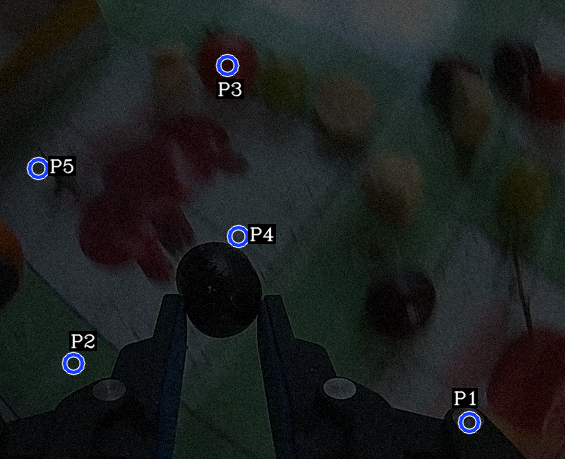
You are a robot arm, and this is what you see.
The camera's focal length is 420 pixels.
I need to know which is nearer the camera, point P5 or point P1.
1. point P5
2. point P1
2.
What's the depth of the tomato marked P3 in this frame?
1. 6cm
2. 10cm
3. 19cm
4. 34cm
3.
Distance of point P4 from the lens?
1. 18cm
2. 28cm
1.
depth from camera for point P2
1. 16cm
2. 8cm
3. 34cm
1.
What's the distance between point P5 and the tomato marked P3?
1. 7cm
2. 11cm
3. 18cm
2.
